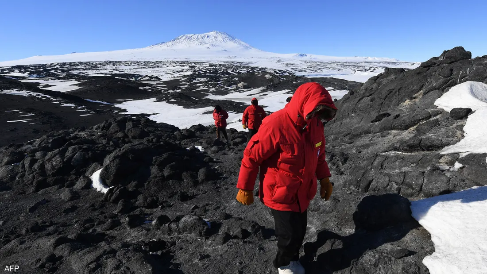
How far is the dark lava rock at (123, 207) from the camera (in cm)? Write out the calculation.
Edges: (116, 206), (131, 206)
Real span ≈ 30.0 cm
Apparent span = 131 - 116 = 15 px
Focal length ≈ 280 px
Depth = focal length × real span / apparent span = 280 × 30.0 / 15 = 560.0 cm
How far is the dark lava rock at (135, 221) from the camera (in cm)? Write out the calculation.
Edges: (125, 220), (145, 220)
Real span ≈ 36.1 cm
Apparent span = 145 - 125 = 20 px
Depth = focal length × real span / apparent span = 280 × 36.1 / 20 = 505.4 cm
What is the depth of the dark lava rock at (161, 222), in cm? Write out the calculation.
Edges: (152, 225), (168, 216)
Real span ≈ 29.8 cm
Apparent span = √((168 - 152)² + (225 - 216)²) = 18 px
Depth = focal length × real span / apparent span = 280 × 29.8 / 18 = 463.6 cm
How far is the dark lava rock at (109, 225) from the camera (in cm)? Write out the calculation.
Edges: (100, 230), (119, 219)
Real span ≈ 36.7 cm
Apparent span = √((119 - 100)² + (230 - 219)²) = 22 px
Depth = focal length × real span / apparent span = 280 × 36.7 / 22 = 467.1 cm
